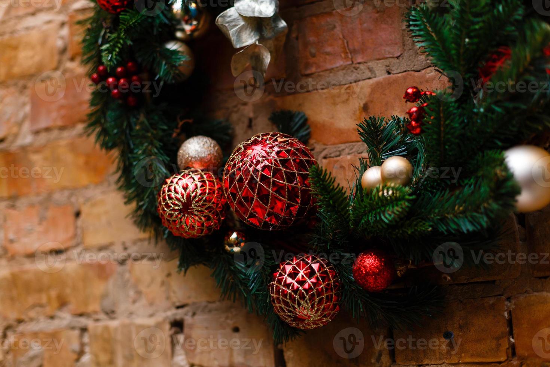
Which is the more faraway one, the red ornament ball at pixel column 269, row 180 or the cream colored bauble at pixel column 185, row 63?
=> The cream colored bauble, it's more distant.
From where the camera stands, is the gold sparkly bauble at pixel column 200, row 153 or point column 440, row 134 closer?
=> That's point column 440, row 134.
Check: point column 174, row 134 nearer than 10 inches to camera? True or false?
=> False.
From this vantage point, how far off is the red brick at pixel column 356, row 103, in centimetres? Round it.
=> The depth is 81 centimetres.
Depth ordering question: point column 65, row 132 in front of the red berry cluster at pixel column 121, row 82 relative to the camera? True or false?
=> False.
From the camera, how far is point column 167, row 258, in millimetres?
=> About 883 millimetres.
